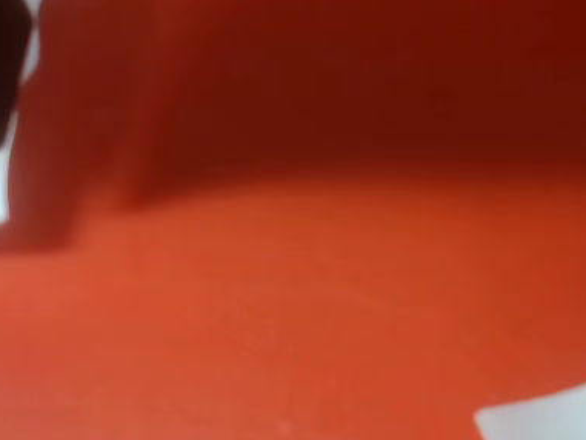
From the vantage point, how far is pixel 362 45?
0.427 ft

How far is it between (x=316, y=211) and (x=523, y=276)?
0.087ft

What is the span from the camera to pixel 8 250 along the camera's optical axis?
4.67 inches

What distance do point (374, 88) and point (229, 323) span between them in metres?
0.038

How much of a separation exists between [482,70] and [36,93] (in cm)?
6.1

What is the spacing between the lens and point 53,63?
0.134 metres

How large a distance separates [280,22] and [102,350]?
0.053m

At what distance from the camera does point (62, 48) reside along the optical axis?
0.446 ft

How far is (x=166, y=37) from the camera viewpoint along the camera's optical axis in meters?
0.135

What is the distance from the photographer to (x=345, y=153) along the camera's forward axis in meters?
0.120

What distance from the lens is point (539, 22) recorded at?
0.128m

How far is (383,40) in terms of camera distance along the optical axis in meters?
0.130

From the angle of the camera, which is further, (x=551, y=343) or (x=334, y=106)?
(x=334, y=106)

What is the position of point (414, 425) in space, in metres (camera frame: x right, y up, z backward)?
(0.013, -0.022, -0.100)

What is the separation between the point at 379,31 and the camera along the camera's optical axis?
0.131 meters

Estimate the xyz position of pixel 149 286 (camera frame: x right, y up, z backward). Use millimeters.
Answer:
(-17, -8, -113)

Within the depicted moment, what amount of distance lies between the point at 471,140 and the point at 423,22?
22mm

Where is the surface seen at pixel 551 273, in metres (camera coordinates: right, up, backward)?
(0.030, -0.006, -0.108)

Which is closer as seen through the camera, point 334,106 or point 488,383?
point 488,383
